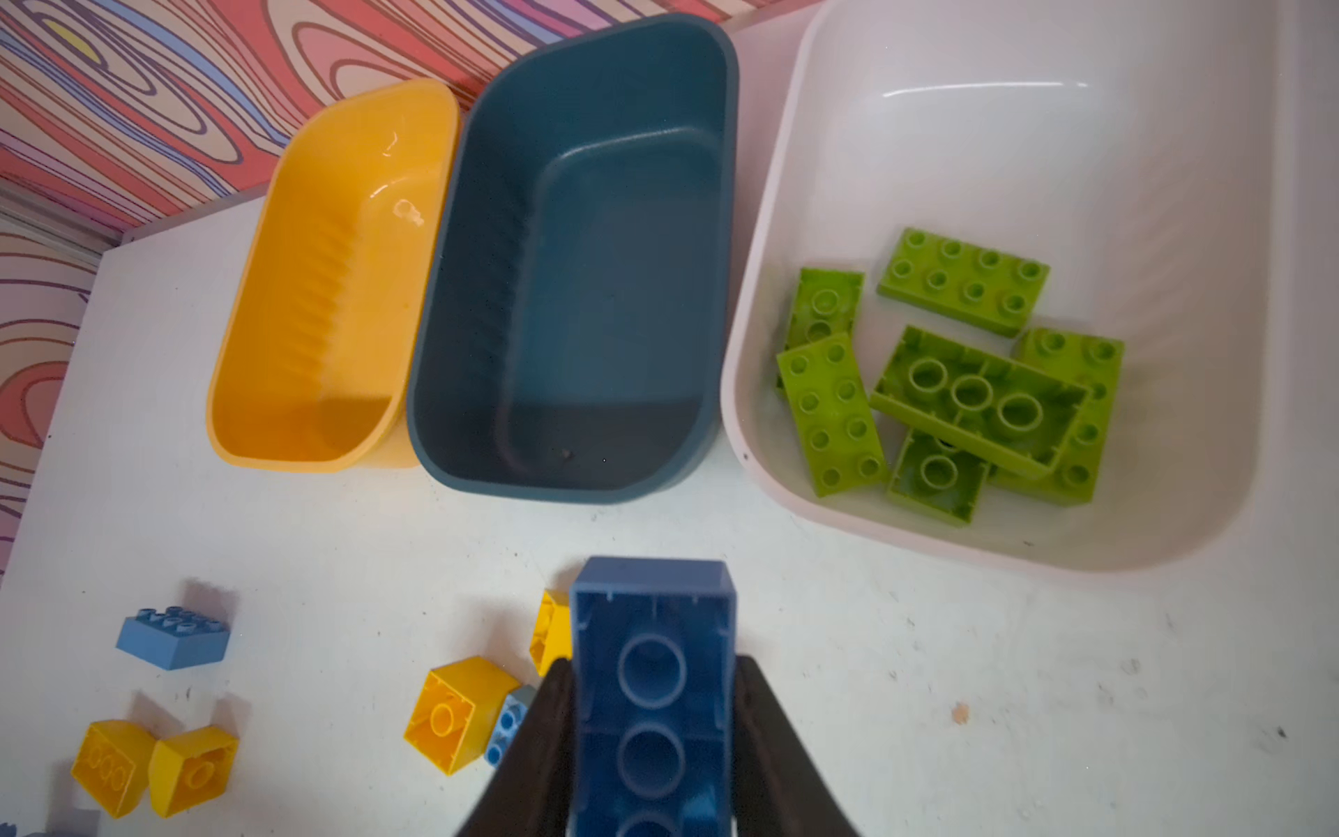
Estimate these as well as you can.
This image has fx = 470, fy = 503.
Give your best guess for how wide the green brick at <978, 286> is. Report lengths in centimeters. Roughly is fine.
3 cm
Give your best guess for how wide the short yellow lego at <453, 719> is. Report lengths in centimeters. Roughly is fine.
4 cm
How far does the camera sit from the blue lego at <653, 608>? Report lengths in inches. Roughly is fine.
3 in
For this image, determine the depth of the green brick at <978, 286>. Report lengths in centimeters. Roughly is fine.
22 cm
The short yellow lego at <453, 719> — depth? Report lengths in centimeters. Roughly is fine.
22 cm
